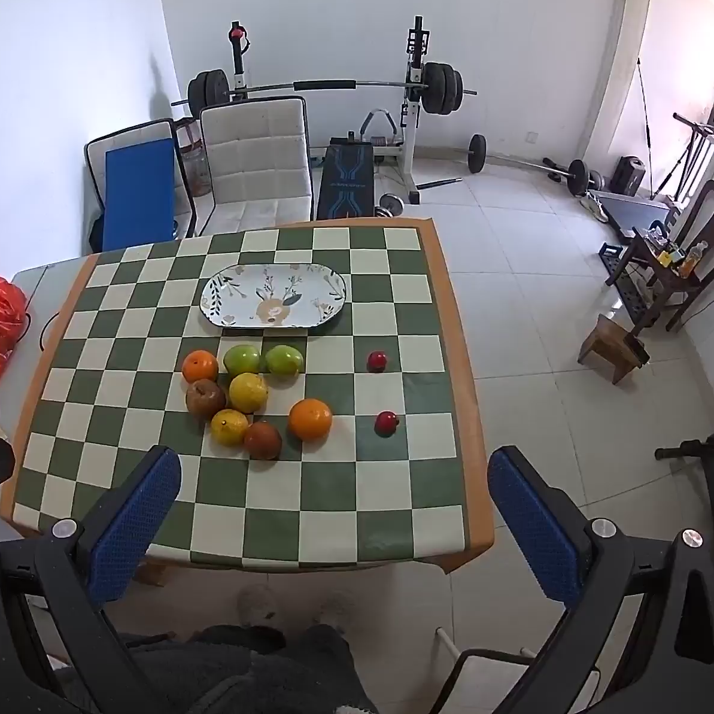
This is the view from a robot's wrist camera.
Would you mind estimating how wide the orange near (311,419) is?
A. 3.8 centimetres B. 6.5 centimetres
B
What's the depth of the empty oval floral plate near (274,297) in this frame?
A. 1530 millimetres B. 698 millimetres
B
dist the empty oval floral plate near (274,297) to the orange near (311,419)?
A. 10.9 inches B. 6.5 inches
A
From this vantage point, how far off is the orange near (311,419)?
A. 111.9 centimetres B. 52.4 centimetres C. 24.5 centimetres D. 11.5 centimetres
B
